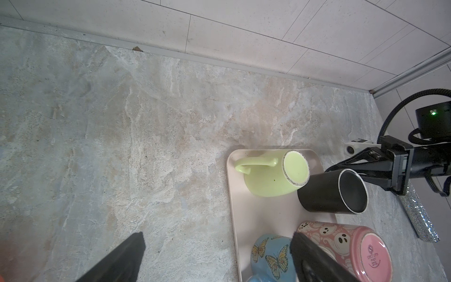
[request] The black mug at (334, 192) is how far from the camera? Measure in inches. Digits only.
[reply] 11.6
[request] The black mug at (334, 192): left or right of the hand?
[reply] right
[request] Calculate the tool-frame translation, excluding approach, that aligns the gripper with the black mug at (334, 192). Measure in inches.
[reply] right: 8.5, then down: 4.5
